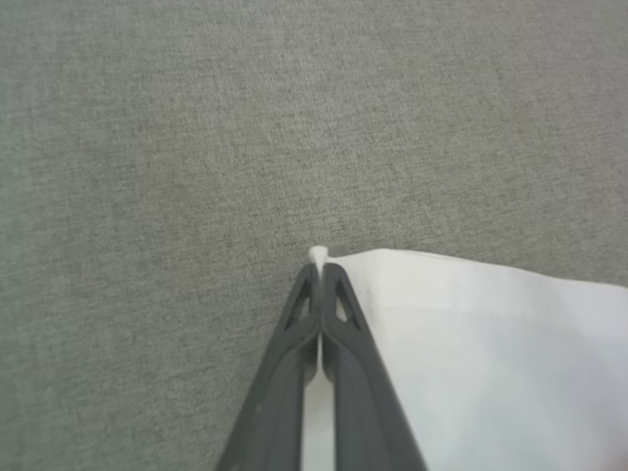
How far is the spot at pixel (60, 375) from me, looking through this camera? In m, please. -> 0.091
Estimate the camera's range to the spot at pixel (39, 352). In m, please. -> 0.091
quick check: the spot at pixel (184, 416) or the spot at pixel (447, 150) closer to cam? -> spot at pixel (184, 416)
depth of the spot at pixel (16, 229)
In m, please. -> 0.095
What's the range from the camera to the spot at pixel (188, 340)? In m, please. -> 0.097
Can you measure the spot at pixel (16, 229) to the spot at pixel (188, 340)? In m, please. -> 0.055
depth from camera for the spot at pixel (48, 470)
In m, please. -> 0.088
